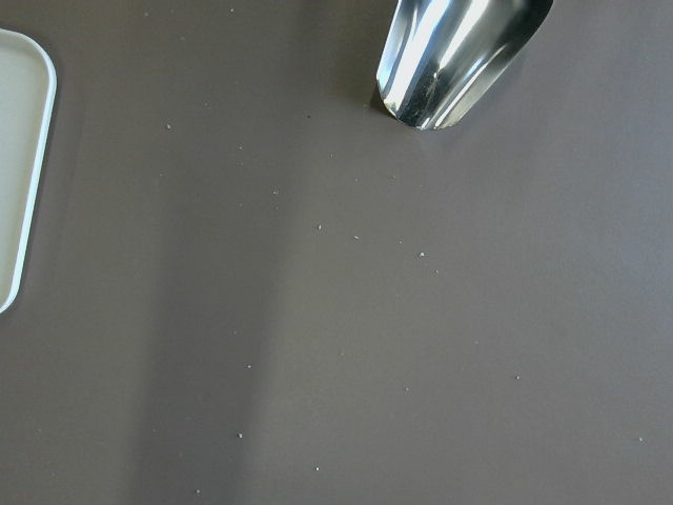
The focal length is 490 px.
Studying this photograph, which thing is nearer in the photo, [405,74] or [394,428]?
[405,74]

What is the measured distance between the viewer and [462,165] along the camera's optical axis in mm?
369

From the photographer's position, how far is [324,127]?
0.369 m

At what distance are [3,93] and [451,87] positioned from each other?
1.103 feet

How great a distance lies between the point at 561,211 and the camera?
36.9cm

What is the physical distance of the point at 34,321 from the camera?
382mm

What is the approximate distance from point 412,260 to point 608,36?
0.725 feet

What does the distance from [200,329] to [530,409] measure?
265 mm

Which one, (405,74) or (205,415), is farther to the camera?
(205,415)

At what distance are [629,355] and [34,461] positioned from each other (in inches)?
18.80

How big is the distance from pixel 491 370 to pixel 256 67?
0.294 meters

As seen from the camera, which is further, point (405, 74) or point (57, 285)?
point (57, 285)

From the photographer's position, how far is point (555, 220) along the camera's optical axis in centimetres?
37.0

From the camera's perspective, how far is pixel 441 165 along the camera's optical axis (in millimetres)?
369

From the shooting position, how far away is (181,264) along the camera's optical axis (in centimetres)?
37.7

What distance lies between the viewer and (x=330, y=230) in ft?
1.225

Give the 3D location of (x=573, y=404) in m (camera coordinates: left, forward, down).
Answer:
(-0.183, 0.378, 0.119)

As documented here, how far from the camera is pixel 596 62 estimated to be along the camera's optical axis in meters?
0.362

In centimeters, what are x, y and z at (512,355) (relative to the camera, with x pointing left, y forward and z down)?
(-13.5, 37.6, 8.1)

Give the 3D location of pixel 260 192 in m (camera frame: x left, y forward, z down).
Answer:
(0.059, 0.373, -0.045)

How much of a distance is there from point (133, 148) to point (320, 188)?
0.147 m
